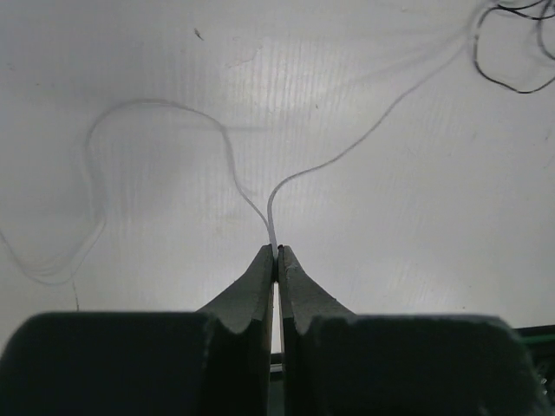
What's farther from the viewpoint: point (457,50) or point (512,287)? Tell me briefly. Out of point (457,50) and point (512,287), the one further from the camera is point (512,287).
Range to point (326,28)? Tell me briefly. From the lens, point (326,28) is about 21.2 cm away.
Guess how far point (68,252) is from the lens. Tell me briefly. From the viewpoint of this photo, point (68,252) is 23.8 cm away.
Depth reading at point (372,251)? Tell me briefly. Point (372,251) sits 30.3 cm from the camera.
What's the camera depth reading for point (36,100)? Tell me briefly. The camera sees point (36,100) at a depth of 19.3 cm.
